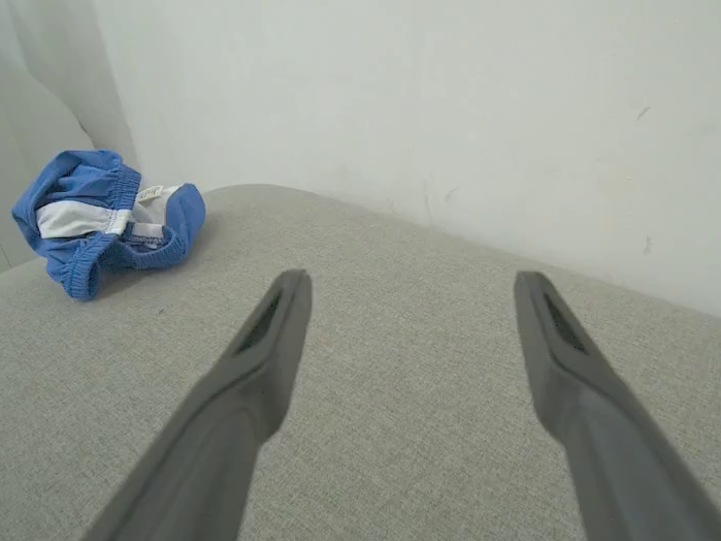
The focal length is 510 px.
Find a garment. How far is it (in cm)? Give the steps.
Pixel: (100, 225)
Endpoints: (83, 151), (132, 268)
Apparent size = √((132 − 83)² + (268 − 151)²) = 127 px
Physical size ≈ 11.1 cm
Depth = focal length × physical size ÷ apparent size = 510 × 11.1 ÷ 127 = 44.6 cm
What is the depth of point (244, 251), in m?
0.460
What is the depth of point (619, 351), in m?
0.331
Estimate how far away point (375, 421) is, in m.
0.274
